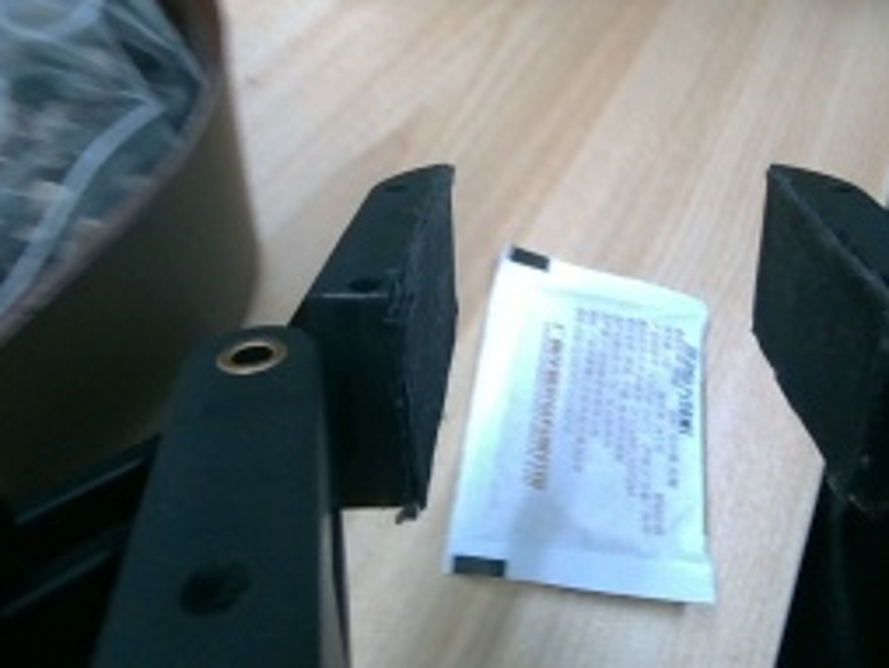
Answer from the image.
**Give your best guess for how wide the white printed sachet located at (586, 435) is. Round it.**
Roughly 5 centimetres.

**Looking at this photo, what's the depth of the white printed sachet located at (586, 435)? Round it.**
Roughly 16 centimetres.

